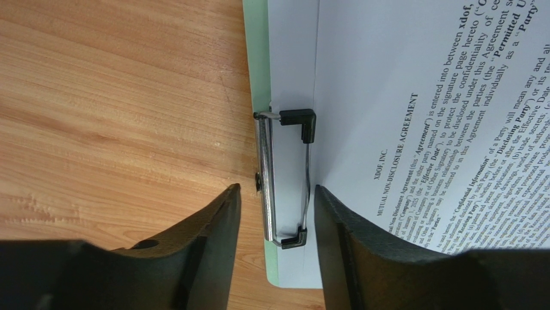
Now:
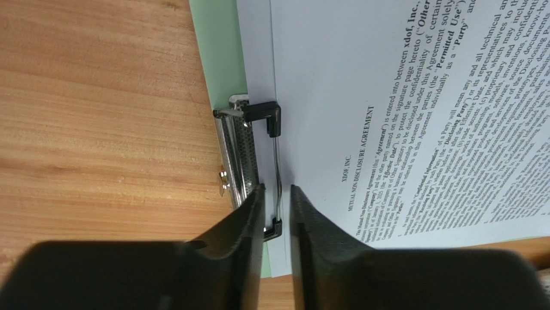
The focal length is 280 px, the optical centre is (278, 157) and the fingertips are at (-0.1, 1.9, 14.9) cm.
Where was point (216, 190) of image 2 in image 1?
[237, 179]
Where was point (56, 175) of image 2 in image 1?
[98, 143]
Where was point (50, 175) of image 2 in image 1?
[93, 142]
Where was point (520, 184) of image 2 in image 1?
out of view
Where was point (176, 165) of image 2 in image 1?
[202, 147]
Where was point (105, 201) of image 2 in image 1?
[136, 175]
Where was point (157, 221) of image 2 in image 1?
[179, 202]
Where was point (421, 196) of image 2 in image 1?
[462, 212]
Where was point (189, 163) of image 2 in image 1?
[214, 148]
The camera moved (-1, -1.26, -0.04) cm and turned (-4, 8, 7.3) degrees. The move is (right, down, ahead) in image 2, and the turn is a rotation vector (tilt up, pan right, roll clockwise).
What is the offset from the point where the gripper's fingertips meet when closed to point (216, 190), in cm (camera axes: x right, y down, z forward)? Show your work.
In image 1: (237, 179)
Lens distortion: small
Without the rotation = (237, 179) rotated by (4, -8, -7.3) degrees = (198, 167)
Shift in y = 167 − 190 = -23 px
Pixels from centre = 167 − 157 = 10 px
Depth = (focal length × move down − pixels from centre × move ahead) ÷ shift = (280 × (-1.26) − 10 × (-0.04)) ÷ (-23) = (-352.8 − (-0.4)) ÷ (-23) = -352.4 ÷ (-23) = 15.3 cm
Right of the camera = (x − centre x) × depth ÷ focal length = (216 − 278) × 15.3 ÷ 280 = -3.4 cm
Down from the camera = (y − centre y) × depth ÷ focal length = (190 − 157) × 15.3 ÷ 280 = 1.8 cm
Offset = (right, down, depth) − fingertips = (-3.4, 1.8, 15.3) − (-0.1, 1.9, 14.9) = (-3.3, -0.1, 0.4) cm
Between the fingers? maybe
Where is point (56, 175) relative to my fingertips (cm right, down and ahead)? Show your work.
In image 1: (98, 143)
Lens distortion: small
Without the rotation = (98, 143) rotated by (4, -8, -7.3) degrees = (35, 149)
Shift in y = 149 − 175 = -26 px
Pixels from centre = 149 − 157 = -8 px
Depth = (focal length × move down − pixels from centre × move ahead) ÷ shift = (280 × (-1.26) − (-8) × (-0.04)) ÷ (-26) = (-352.8 − 0.32) ÷ (-26) = -353.12 ÷ (-26) = 13.6 cm
Right of the camera ≈ -11.0 cm
Down from the camera ≈ 0.9 cm
Offset = (right, down, depth) − fingertips = (-11.0, 0.9, 13.6) − (-0.1, 1.9, 14.9) = (-10.9, -1.0, -1.3) cm
Between the fingers? no
